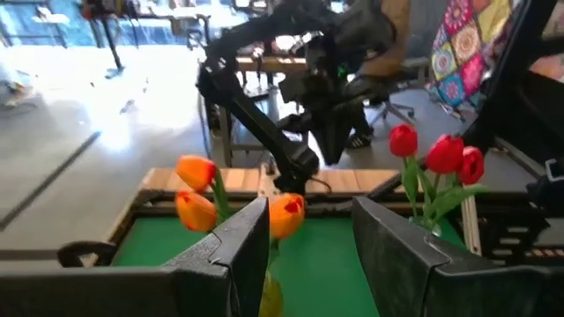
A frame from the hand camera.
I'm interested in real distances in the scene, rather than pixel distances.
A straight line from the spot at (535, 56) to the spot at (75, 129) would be 3.40 meters long.
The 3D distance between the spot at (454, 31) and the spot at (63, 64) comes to 4.99 meters.
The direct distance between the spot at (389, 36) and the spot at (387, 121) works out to 2.76 meters.
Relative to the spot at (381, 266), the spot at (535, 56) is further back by 0.37 meters.
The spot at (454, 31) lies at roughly 2.93 meters from the camera.
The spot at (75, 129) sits 2.79 meters from the camera.
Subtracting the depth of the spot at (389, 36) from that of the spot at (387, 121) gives 2.59 meters.
